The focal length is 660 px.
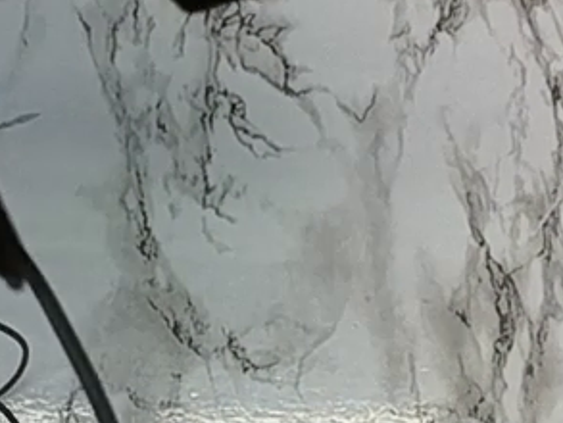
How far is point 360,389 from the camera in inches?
8.89

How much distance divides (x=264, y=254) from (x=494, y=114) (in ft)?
0.38

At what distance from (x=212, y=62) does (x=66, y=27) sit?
0.190ft

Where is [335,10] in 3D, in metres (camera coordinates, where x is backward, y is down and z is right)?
(-0.264, -0.081, 0.024)

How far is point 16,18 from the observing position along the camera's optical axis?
0.23 metres

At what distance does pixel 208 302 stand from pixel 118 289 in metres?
0.03

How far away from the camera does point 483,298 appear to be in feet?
0.80

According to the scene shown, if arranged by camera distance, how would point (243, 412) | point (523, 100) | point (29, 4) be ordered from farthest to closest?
point (523, 100), point (29, 4), point (243, 412)

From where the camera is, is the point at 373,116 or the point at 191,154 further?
the point at 373,116

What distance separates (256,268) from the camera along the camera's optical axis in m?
0.23

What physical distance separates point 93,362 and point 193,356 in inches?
1.31

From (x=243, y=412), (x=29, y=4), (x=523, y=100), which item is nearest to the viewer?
(x=243, y=412)

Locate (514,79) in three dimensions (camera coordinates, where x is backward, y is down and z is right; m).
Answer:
(-0.275, -0.055, 0.103)

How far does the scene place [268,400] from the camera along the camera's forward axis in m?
0.22

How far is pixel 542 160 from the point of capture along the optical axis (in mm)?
268

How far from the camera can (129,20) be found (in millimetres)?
243

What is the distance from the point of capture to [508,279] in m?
0.25

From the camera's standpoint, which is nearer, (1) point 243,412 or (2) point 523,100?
(1) point 243,412

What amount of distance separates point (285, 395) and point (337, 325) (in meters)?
0.03

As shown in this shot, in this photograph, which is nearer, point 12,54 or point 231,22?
point 12,54

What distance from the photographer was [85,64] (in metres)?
0.23

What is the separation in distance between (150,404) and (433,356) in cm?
10.2

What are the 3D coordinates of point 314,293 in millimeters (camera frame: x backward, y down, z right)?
(-231, 28, 12)
